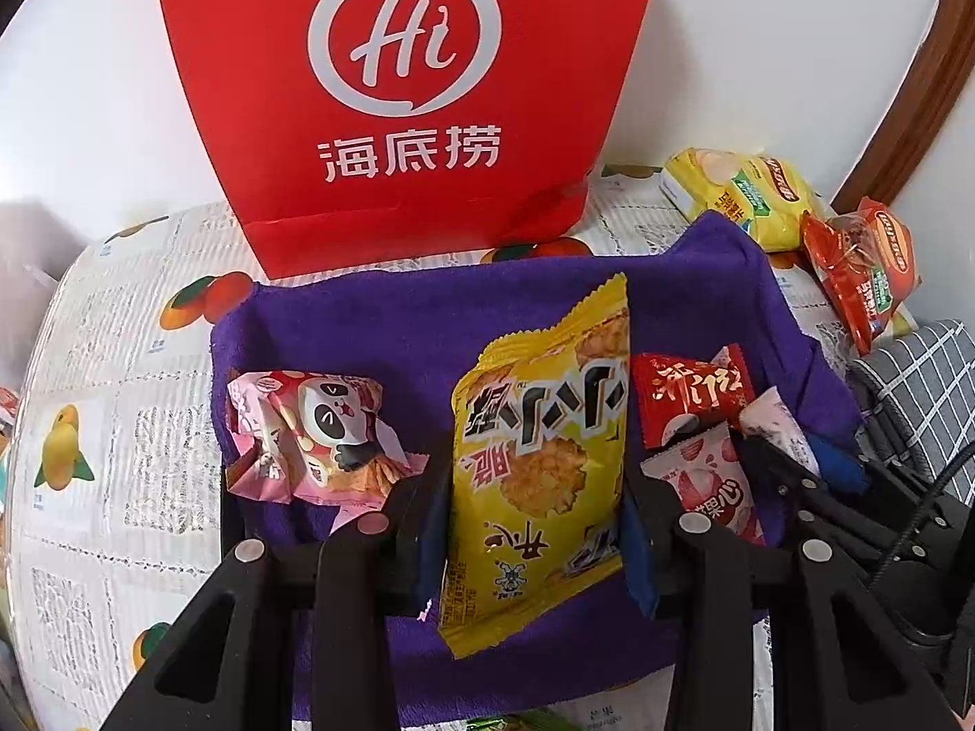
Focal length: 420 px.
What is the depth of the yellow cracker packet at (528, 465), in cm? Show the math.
Physical span ≈ 3.7 cm
Edges: (454, 461), (621, 470)
Span in pixels = sqrt((621 - 454)^2 + (470 - 461)^2) = 167 px
Distance = focal length * physical span / span in pixels = 420 * 3.7 / 167 = 9.3 cm
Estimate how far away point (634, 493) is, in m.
0.087
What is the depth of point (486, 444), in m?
0.088
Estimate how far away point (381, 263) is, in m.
0.264
